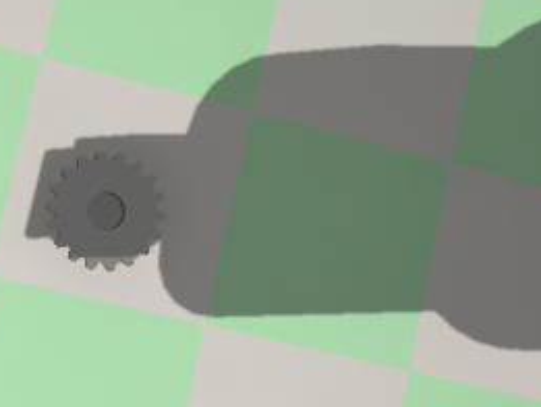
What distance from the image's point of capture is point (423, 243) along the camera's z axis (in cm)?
22.8

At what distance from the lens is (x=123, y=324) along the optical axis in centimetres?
20.4

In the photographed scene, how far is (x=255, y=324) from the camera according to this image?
21.4cm

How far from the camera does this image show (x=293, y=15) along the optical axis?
219mm

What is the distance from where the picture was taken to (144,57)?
0.678ft

